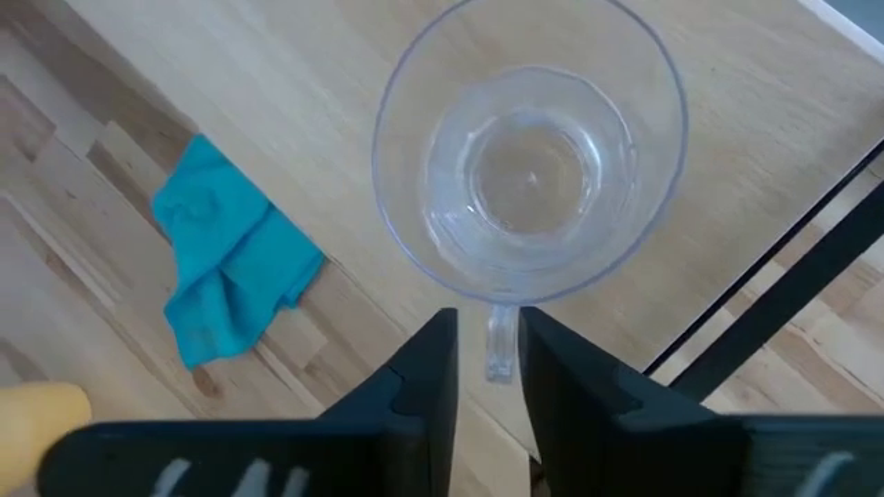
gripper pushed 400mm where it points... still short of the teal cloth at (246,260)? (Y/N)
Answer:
N
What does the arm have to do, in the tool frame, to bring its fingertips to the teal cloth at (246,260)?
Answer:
It's 6.9in to the left, 3.1in down and 9.3in forward.
